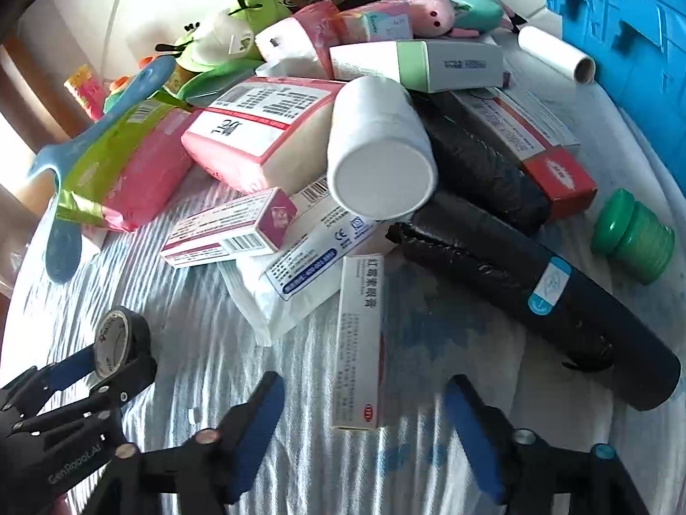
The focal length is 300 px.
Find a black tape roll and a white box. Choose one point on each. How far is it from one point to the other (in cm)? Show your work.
Black tape roll: pixel (112, 348), depth ≈ 14.7 cm
White box: pixel (358, 328), depth ≈ 11.6 cm
Offset across the image ≈ 17.1 cm
Depth offset = 14.7 - 11.6 = 3.1 cm
Distance = sqrt(offset across the image^2 + depth offset^2) = sqrt(17.1^2 + 3.1^2) = 17.4 cm
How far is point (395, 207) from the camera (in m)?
0.12
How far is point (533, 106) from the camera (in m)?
0.16
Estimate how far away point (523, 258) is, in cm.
10.5
